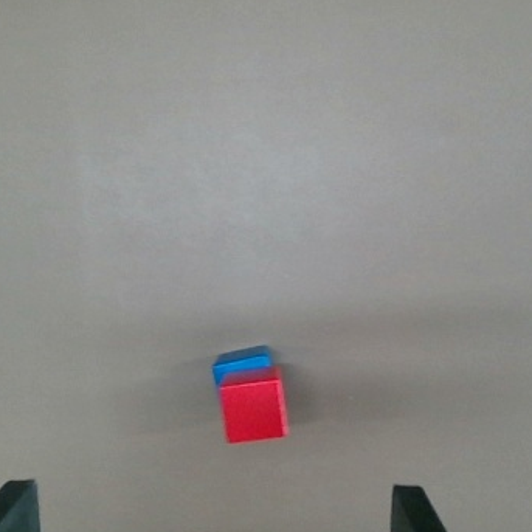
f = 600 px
Left or right: which way must the jaws travel to line up with the blue block @ <258, 357>?
Answer: Should be right.
aligned with the red block @ <253, 407> within 0.041 meters? Reply YES or NO.
Answer: NO
What's the approach-axis offset to the red block @ <253, 407> from the fingertips? (Unit: meters) Round it.
Answer: Roughly 0.31 meters ahead of the tips.
